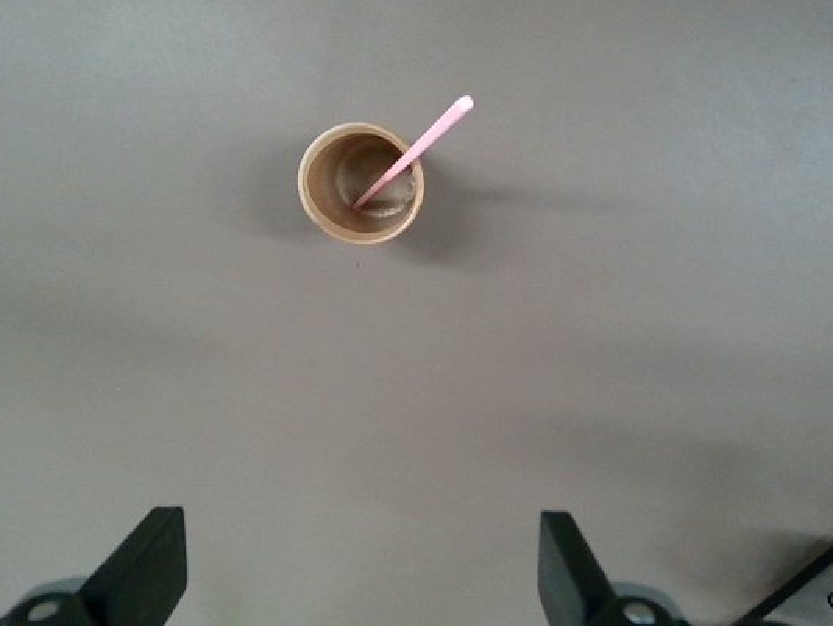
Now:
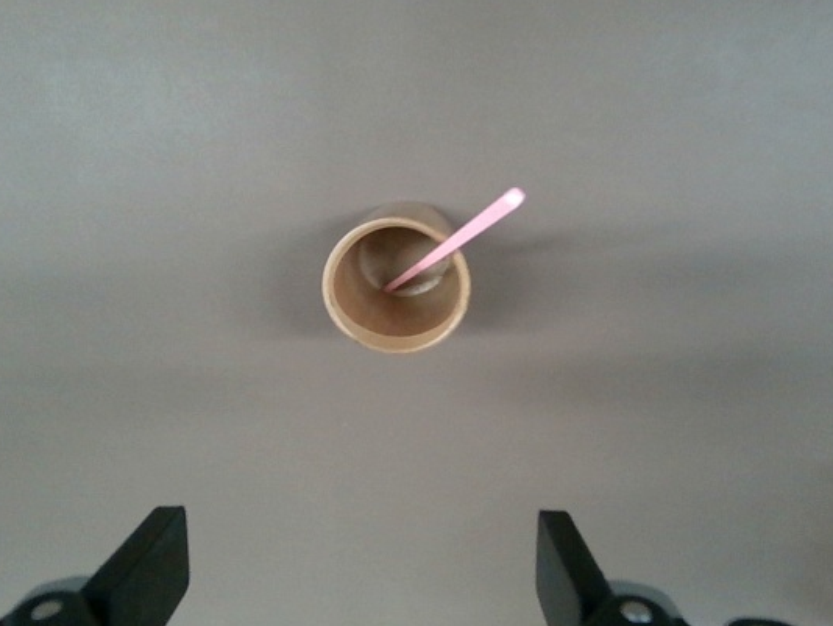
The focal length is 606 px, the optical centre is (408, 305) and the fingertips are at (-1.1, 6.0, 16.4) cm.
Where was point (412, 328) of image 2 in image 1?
[368, 229]
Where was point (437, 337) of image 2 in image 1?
[387, 236]
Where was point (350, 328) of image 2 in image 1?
[314, 214]
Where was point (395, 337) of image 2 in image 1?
[352, 232]
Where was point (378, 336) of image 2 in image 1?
[337, 227]
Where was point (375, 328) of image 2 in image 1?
[336, 221]
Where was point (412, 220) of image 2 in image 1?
[384, 130]
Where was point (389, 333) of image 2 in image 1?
[348, 228]
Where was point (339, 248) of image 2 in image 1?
[318, 142]
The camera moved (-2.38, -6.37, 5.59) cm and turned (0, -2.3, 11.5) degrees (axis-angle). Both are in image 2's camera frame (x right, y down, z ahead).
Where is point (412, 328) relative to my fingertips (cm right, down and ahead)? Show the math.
In image 1: (368, 229)
Lens distortion: small
Without the rotation = (368, 229) rotated by (0, 2.3, -11.5) degrees = (378, 236)
Disparity in y = 236 - 328 = -92 px
Pixels from centre = 236 - 305 = -69 px
Depth = (focal length · move down - pixels from centre · move ahead) / disparity = (606 · (-6.37) - (-69) · 5.59) / (-92) = (-3860.22 - (-385.71)) / (-92) = -3474.51 / (-92) = 37.8 cm
Right of the camera = (x - centre x) · depth / focal length = (412 - 408) · 37.8 / 606 = 0.2 cm
Down from the camera = (y - centre y) · depth / focal length = (328 - 305) · 37.8 / 606 = 1.4 cm
Offset = (right, down, depth) - fingertips = (0.2, 1.4, 37.8) - (-1.1, 6.0, 16.4) = (1.3, -4.6, 21.4) cm
Is that point where the fingertips would close? no
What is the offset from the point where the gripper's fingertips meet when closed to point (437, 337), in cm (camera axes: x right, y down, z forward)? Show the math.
In image 1: (387, 236)
Lens distortion: small
Without the rotation = (387, 236) rotated by (0, 2.3, -11.5) degrees = (398, 239)
Disparity in y = 239 - 337 = -98 px
Pixels from centre = 239 - 305 = -66 px
Depth = (focal length · move down - pixels from centre · move ahead) / disparity = (606 · (-6.37) - (-66) · 5.59) / (-98) = (-3860.22 - (-368.94)) / (-98) = -3491.28 / (-98) = 35.6 cm
Right of the camera = (x - centre x) · depth / focal length = (437 - 408) · 35.6 / 606 = 1.7 cm
Down from the camera = (y - centre y) · depth / focal length = (337 - 305) · 35.6 / 606 = 1.9 cm
Offset = (right, down, depth) - fingertips = (1.7, 1.9, 35.6) - (-1.1, 6.0, 16.4) = (2.8, -4.1, 19.2) cm
Is that point where the fingertips would close? no
